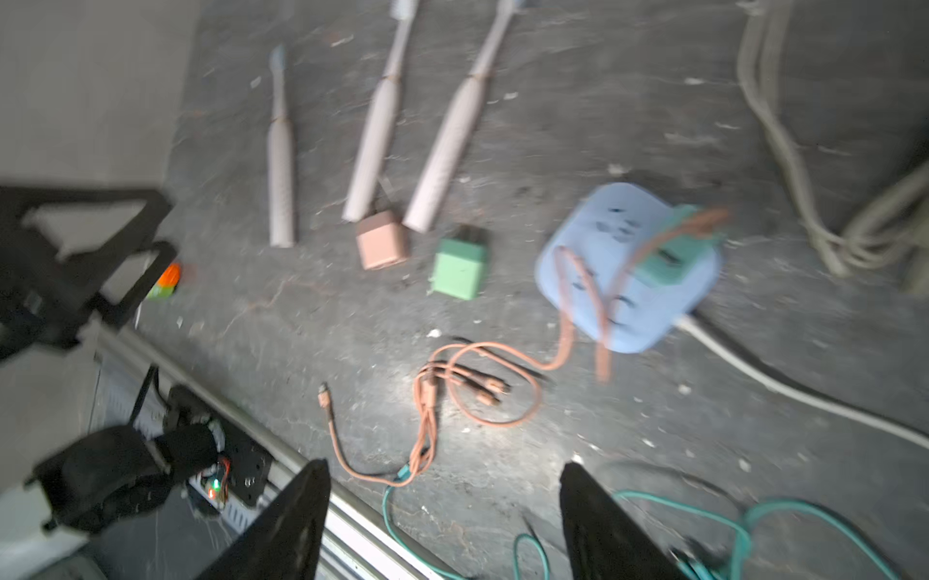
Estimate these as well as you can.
Query: To place a caption next to the brown adapter inside the gap between the brown adapter and the gripper, should it sit to the left or right of the brown adapter?
Result: right
Query: If the brown adapter were moved across to the opposite side of the gripper, which way would it go in the image, left or right?
Result: right
